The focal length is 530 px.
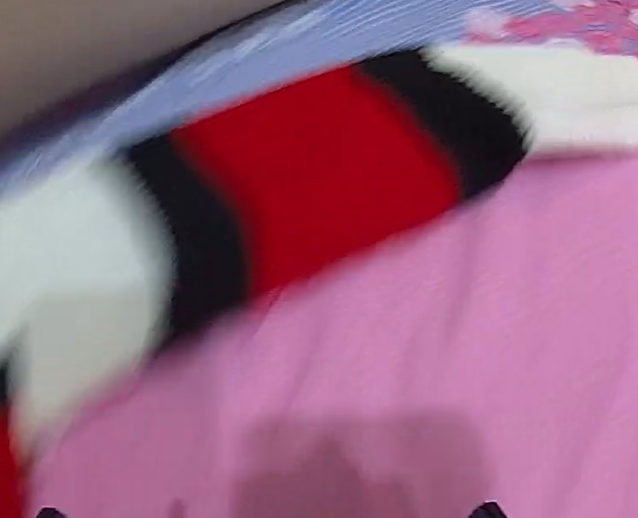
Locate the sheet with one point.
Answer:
(565, 439)

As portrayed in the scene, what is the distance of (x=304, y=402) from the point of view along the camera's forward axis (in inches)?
7.42

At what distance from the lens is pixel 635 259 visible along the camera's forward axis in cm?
19.5

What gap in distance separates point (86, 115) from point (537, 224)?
1.042 feet

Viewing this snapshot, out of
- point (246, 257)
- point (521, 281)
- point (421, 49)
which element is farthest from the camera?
point (421, 49)

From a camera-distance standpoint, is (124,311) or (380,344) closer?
(380,344)

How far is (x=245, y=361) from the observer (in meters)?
0.205

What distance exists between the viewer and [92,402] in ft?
0.687

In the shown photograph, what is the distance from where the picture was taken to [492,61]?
0.937ft

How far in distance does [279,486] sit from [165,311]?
0.322 ft

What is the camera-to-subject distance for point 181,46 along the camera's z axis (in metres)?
0.385

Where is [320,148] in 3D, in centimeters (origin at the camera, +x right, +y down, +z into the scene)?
(0.1, -5.7, 26.9)

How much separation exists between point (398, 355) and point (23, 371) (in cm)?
18.2

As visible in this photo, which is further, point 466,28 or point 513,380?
point 466,28

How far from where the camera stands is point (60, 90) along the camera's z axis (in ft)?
1.207

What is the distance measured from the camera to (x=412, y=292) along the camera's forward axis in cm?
20.8

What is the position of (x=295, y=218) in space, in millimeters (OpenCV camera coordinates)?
(-11, -19, 244)

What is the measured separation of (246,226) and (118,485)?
0.130 meters
